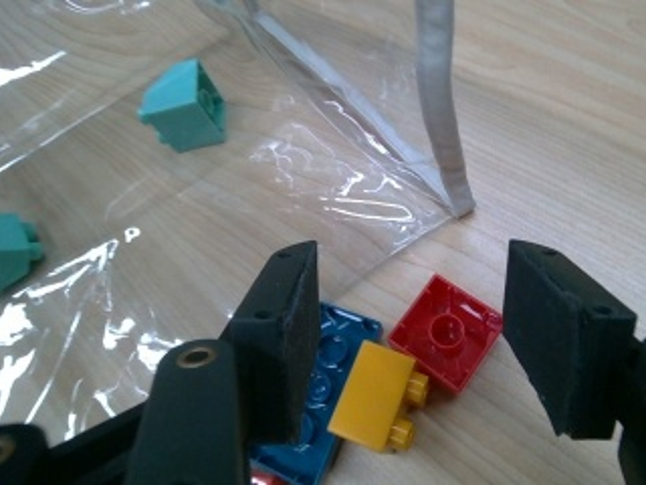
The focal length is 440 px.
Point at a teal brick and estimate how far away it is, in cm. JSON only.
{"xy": [184, 104], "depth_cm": 21.6}
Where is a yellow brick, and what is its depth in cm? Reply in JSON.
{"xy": [382, 395], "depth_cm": 14.3}
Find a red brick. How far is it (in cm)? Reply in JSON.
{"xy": [445, 330], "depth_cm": 16.6}
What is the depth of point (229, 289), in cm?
20.1
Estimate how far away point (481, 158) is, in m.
0.21
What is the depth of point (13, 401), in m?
0.19
